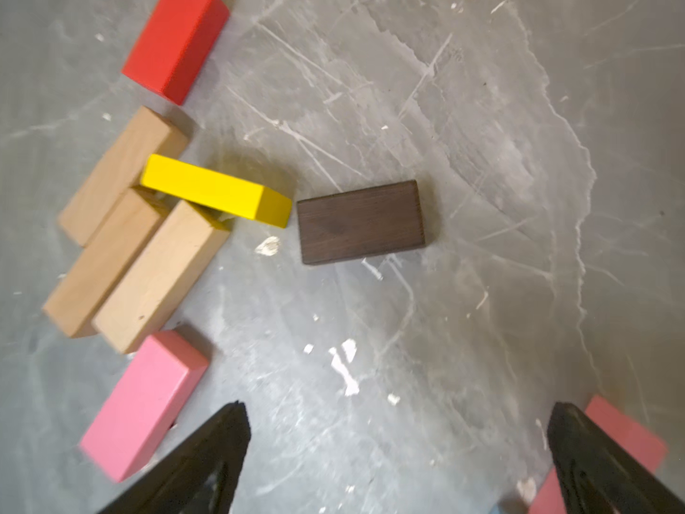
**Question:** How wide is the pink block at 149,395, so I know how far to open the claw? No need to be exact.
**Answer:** 3 centimeters.

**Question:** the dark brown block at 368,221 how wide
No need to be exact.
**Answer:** 3 centimeters.

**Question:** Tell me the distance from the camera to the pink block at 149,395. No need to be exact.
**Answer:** 16 centimeters.

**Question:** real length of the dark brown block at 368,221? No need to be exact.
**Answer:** 6 centimeters.

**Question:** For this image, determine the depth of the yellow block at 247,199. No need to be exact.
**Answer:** 15 centimeters.

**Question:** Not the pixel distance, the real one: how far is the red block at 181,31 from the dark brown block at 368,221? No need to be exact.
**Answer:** 15 centimeters.

